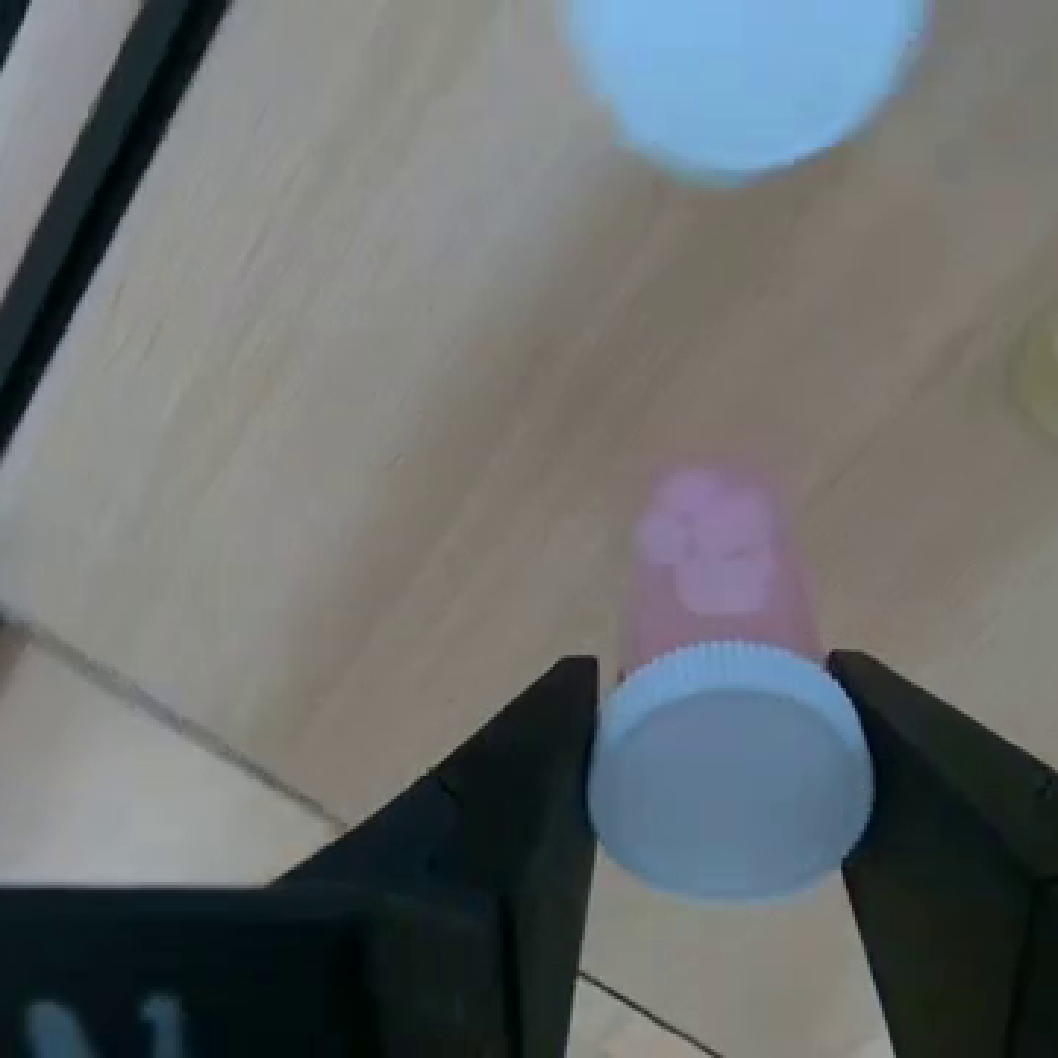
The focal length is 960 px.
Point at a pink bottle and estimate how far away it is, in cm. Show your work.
Pixel: (733, 765)
Endpoints: (626, 667), (855, 709)
Size in pixels = √((855 - 626)² + (709 - 667)²) = 233 px
Real size ≈ 2.1 cm
Distance = focal length × real size / size in pixels = 960 × 2.1 / 233 = 8.7 cm
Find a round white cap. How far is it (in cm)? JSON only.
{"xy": [739, 83], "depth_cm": 7.0}
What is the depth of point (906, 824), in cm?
7.9
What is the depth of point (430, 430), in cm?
14.3
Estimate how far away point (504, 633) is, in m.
0.156
